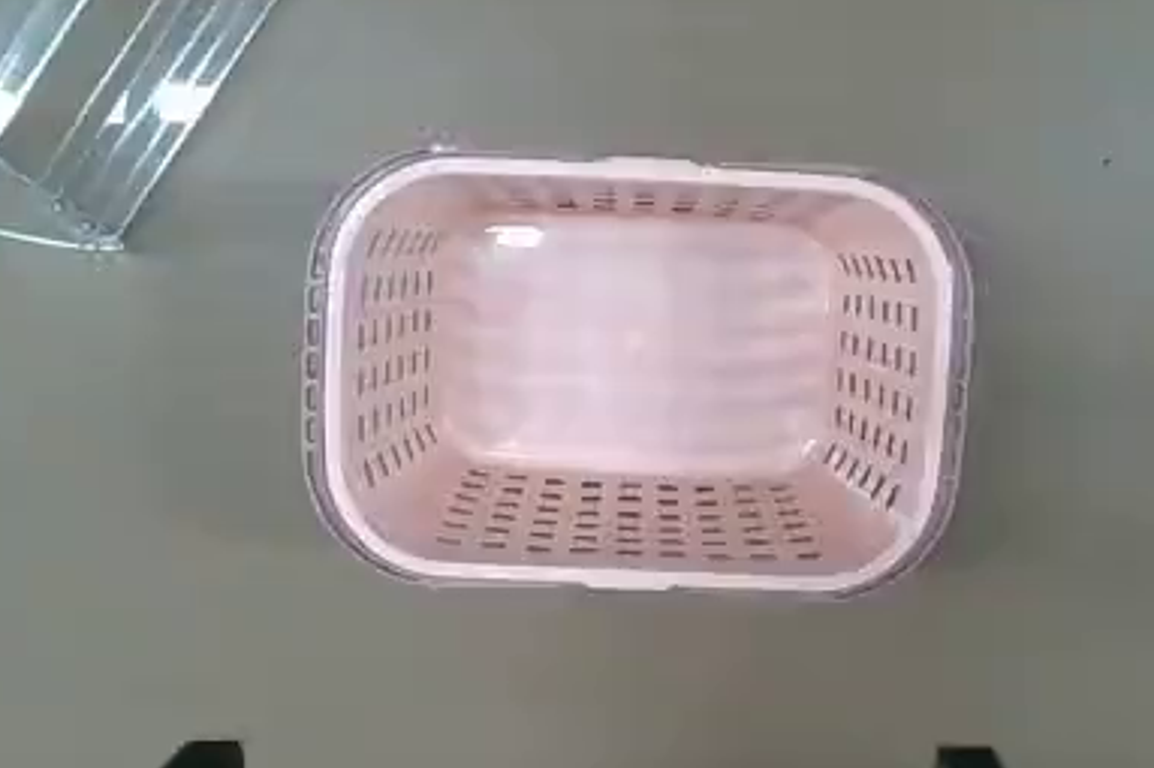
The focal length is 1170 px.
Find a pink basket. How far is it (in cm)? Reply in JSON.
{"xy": [604, 374], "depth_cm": 70.1}
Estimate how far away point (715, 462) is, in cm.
70.8
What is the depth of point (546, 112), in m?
0.687
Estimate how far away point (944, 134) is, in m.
0.694
